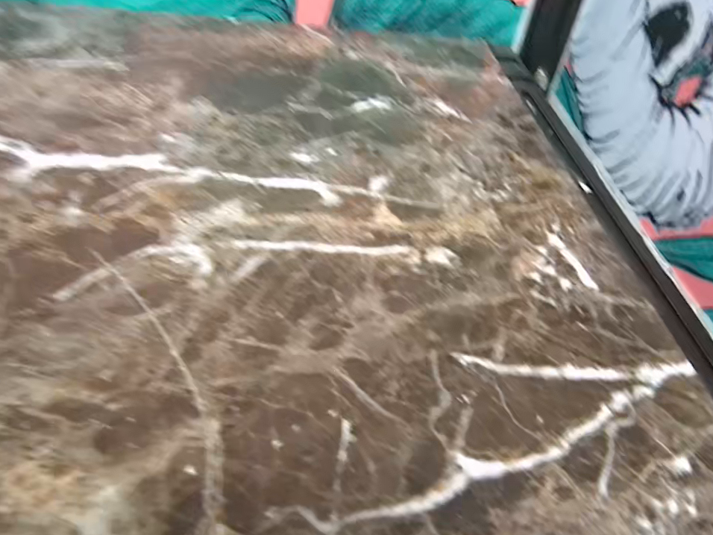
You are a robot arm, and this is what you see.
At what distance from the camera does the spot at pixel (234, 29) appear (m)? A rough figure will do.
roughly 0.37 metres
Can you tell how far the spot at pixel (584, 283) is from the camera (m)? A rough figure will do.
roughly 0.24 metres
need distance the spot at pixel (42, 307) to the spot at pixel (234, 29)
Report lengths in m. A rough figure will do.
roughly 0.23 metres
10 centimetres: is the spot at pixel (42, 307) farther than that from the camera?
yes
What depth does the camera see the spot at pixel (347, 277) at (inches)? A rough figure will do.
roughly 9 inches
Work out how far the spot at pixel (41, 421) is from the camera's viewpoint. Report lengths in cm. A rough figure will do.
roughly 18 centimetres
